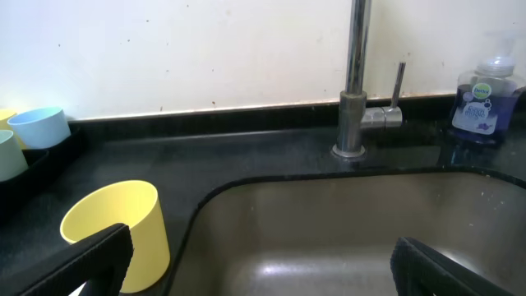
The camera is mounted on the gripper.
- If you ran a tape measure from the lens to each object, which of the yellow cup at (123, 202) or the faucet would give the larger reading?
- The faucet
- With x growing to the right, is centre_x minus the yellow cup's x greater than zero?
- Yes
- If the faucet were pushed to the right in the image, would it end up nearer the photo's centre?
- No
- To line the yellow cup up vertically with the faucet in the picture, must the yellow cup slide to the left?
- No
- Suppose a laser rangefinder on the camera measures both. Which reflection returns later, the yellow cup or the faucet?
- The faucet
- If the image is revealed gradually from the bottom up, which of the faucet or the yellow cup appears last?
- The faucet
